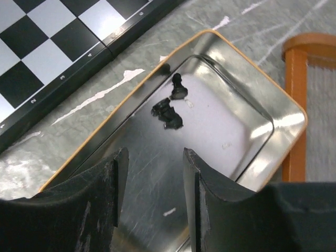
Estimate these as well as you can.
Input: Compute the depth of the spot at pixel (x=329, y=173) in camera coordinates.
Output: roughly 23.2 cm
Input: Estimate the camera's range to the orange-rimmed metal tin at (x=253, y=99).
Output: roughly 22.5 cm
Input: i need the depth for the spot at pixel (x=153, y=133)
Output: roughly 21.6 cm
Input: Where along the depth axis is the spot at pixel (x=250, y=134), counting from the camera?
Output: roughly 22.6 cm
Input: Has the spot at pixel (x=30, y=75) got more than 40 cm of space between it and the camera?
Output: no
